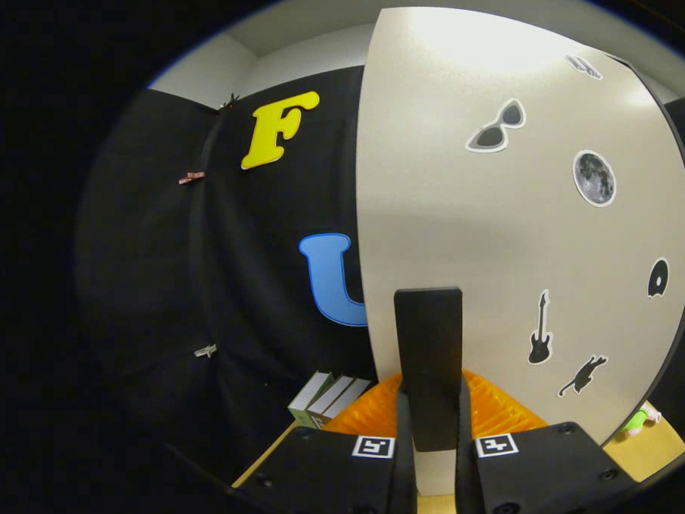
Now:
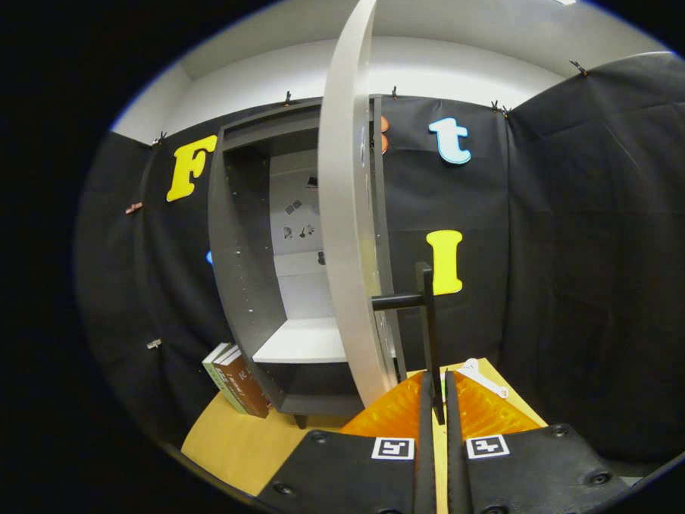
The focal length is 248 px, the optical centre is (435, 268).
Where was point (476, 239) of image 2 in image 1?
hidden
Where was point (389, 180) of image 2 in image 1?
hidden
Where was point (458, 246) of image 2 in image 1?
hidden
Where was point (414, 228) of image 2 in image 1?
hidden
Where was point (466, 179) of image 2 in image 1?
hidden
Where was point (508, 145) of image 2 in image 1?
hidden
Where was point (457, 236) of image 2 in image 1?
hidden
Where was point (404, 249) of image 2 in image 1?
hidden
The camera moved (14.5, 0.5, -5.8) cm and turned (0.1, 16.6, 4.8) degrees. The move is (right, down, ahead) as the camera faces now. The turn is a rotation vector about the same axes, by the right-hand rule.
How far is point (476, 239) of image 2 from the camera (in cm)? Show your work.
Same point in image 1: hidden, so can't triangulate
Estimated depth ≈ 111.5 cm
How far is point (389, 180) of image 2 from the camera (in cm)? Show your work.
Same point in image 1: hidden, so can't triangulate
Estimated depth ≈ 92.7 cm
